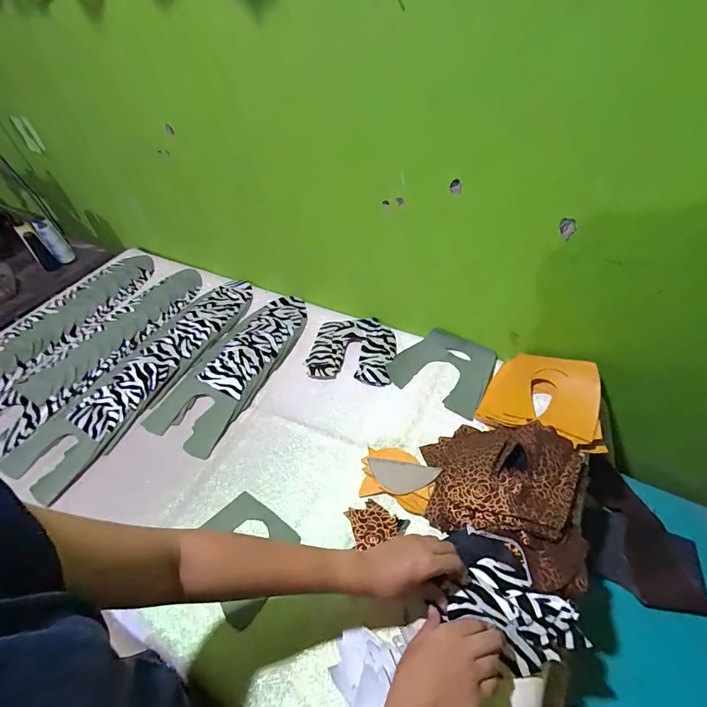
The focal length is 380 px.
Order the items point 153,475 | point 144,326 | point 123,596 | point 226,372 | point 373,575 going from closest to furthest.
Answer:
point 123,596 → point 373,575 → point 153,475 → point 226,372 → point 144,326

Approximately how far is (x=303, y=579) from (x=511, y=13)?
603 millimetres

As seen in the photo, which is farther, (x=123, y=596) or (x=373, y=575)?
(x=373, y=575)

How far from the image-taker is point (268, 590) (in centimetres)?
38.2

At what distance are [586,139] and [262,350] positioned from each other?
60.6 centimetres

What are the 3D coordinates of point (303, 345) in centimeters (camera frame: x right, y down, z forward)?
(-10.1, -1.7, 76.7)

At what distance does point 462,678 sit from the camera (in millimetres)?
345

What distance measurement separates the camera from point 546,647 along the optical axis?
39.8cm

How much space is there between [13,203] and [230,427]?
108.0 cm

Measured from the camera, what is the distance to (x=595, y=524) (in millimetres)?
592

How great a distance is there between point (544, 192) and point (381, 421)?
0.411 metres

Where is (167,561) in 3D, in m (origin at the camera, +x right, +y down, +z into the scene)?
(-0.163, 0.182, 0.335)

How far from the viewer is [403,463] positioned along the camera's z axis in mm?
565

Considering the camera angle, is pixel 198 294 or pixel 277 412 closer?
pixel 277 412

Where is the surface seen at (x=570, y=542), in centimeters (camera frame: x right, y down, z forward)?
(25.3, 22.1, 44.7)

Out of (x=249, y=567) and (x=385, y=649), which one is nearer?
(x=249, y=567)

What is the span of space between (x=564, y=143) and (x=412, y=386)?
1.348ft

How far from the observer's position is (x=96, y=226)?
115.6 centimetres

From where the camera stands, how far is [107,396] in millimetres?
716

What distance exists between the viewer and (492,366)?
67.7 centimetres

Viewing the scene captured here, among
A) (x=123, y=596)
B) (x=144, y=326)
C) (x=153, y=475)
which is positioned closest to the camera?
(x=123, y=596)

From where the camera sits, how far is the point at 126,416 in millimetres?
692

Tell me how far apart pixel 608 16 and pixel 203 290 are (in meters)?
0.837
